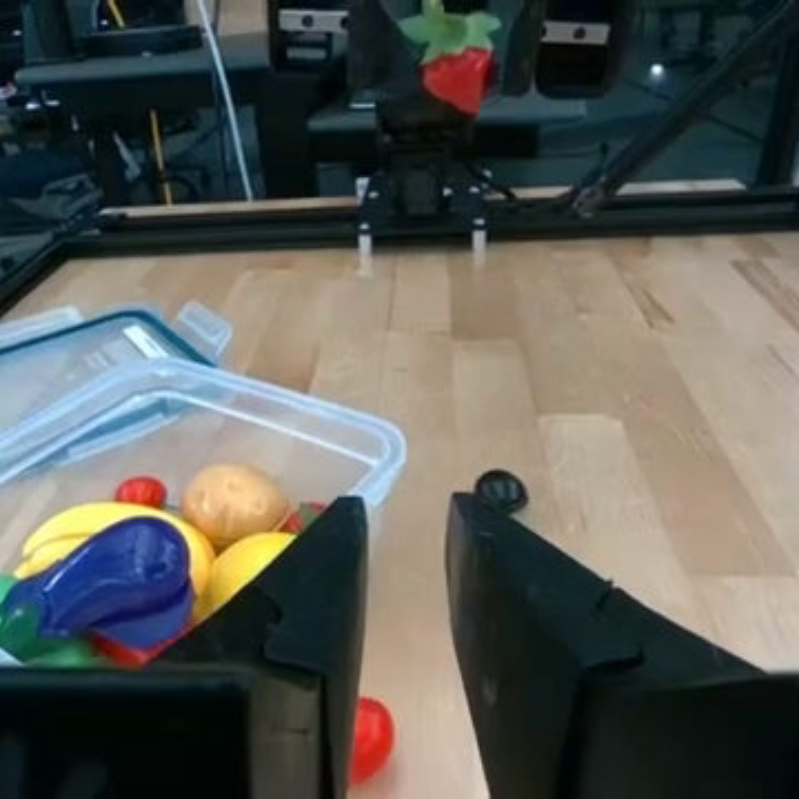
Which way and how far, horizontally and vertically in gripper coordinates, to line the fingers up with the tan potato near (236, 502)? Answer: left 5.9 centimetres, down 9.4 centimetres
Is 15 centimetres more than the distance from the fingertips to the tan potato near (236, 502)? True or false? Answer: false
